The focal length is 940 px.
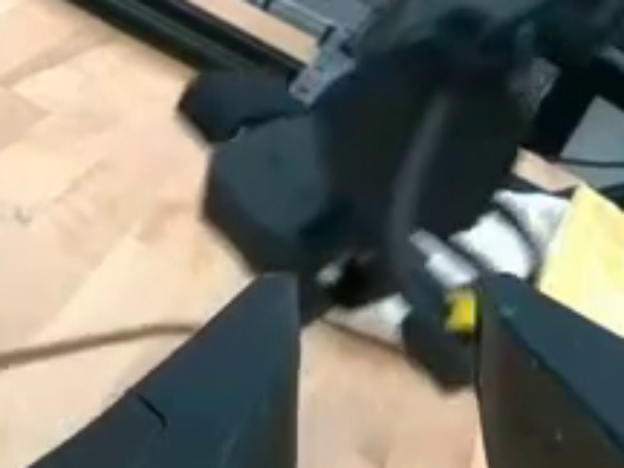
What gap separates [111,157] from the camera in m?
0.619

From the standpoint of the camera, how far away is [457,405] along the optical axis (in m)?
0.574

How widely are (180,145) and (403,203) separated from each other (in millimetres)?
389

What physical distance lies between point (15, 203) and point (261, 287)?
473 millimetres

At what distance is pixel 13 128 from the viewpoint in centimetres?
59.9

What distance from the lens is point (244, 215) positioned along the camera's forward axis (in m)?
0.345

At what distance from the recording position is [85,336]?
489 millimetres

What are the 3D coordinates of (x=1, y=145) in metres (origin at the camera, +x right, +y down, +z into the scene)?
(-0.195, -0.056, 0.581)

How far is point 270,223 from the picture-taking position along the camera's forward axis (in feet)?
1.111

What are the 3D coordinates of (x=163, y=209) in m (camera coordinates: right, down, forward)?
(-0.096, -0.016, 0.602)

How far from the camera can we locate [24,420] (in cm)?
43.3

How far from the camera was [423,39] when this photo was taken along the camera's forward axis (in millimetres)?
282

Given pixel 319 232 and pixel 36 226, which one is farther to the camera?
pixel 36 226

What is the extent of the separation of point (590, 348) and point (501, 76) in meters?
0.210

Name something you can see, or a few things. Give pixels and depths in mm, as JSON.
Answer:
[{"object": "handle", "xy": [56, 348], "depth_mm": 473}]

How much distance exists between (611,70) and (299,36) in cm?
42.5

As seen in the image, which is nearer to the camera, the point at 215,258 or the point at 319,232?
the point at 319,232
